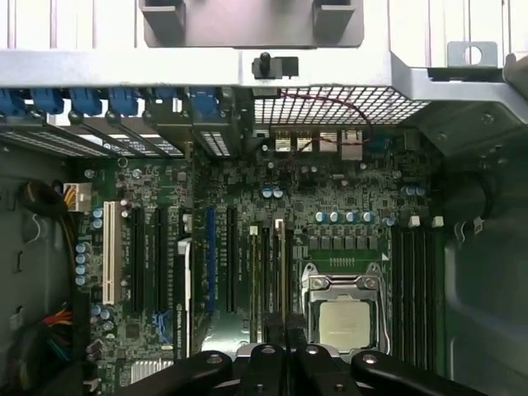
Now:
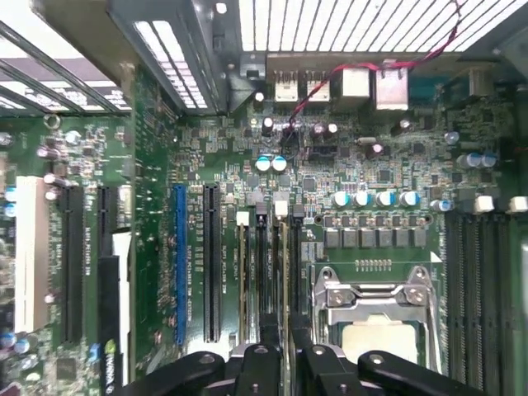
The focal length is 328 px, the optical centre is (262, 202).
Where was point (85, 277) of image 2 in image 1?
[145, 269]
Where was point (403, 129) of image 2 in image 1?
[362, 170]
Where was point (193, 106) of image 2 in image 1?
[220, 154]
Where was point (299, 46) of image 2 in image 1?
[291, 121]
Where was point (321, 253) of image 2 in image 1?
[306, 253]
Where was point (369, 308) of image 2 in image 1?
[338, 291]
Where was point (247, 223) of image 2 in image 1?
[256, 233]
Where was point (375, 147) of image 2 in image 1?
[343, 182]
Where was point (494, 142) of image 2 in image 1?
[426, 177]
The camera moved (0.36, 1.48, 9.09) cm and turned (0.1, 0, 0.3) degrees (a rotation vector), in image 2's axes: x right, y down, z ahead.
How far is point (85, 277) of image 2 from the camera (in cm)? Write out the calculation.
Same point in image 1: (145, 269)
Lens distortion: small
With the camera's turn undone = (145, 269) rotated by (-0.1, 0, -0.3) degrees = (145, 270)
Parallax in x = 145 - 85 = 60 px
Pixels from centre = 145 - 262 = -117 px
Depth = (focal length * move right - pixels from centre * move ahead) / parallax = (328 * 0.36 - (-117) * 9.09) / 60 = (118.08 - (-1063.53)) / 60 = 1181.61 / 60 = 19.7 cm
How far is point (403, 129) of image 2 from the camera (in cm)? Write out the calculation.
Same point in image 1: (362, 170)
Lens distortion: small
With the camera's turn undone = (362, 170) rotated by (-0.1, 0, -0.3) degrees = (362, 170)
Parallax in x = 362 - 403 = -41 px
Pixels from centre = 362 - 262 = 100 px
Depth = (focal length * move right - pixels from centre * move ahead) / parallax = (328 * 0.36 - 100 * 9.09) / (-41) = (118.08 - 909) / (-41) = -790.92 / (-41) = 19.3 cm
